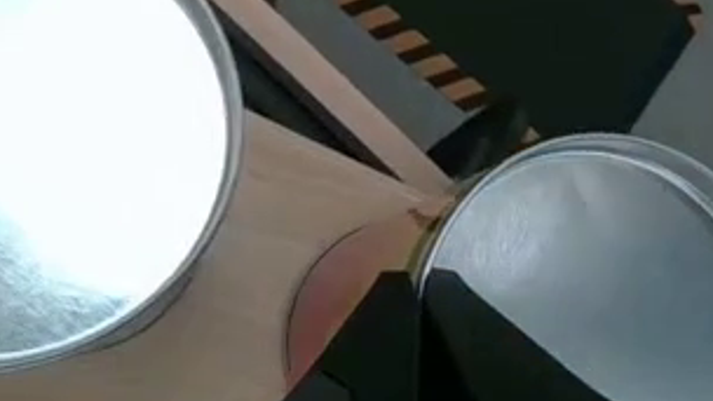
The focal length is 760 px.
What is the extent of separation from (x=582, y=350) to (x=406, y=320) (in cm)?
5.4

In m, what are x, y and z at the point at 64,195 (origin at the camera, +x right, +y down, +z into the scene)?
(-0.041, -0.001, 0.105)

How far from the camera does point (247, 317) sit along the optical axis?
19.3 cm

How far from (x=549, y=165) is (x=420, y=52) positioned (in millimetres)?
1147

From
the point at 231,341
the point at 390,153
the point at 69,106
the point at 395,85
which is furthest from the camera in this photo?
the point at 395,85

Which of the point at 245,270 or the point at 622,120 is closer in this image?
the point at 245,270

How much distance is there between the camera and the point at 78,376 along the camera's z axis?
18.1 centimetres

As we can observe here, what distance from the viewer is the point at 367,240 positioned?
0.203 m

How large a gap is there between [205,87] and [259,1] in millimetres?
268

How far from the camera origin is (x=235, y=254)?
195 mm

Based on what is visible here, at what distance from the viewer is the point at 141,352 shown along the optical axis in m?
0.185

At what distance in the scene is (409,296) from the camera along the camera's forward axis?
95 millimetres

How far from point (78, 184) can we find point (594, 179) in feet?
0.271

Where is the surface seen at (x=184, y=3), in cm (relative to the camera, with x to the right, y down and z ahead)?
(-2.6, -3.0, 11.4)

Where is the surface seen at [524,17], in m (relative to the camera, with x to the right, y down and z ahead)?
(0.284, -0.312, 1.305)

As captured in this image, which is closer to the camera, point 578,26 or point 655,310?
point 655,310

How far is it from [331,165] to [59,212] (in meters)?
0.112

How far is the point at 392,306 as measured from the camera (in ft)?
0.299

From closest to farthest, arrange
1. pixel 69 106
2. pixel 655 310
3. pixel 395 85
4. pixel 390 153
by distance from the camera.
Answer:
pixel 69 106 → pixel 655 310 → pixel 390 153 → pixel 395 85

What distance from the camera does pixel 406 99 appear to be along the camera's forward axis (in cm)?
122.4

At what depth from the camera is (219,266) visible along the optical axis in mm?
194

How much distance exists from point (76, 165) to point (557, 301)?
0.079 metres

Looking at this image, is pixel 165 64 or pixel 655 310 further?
pixel 655 310
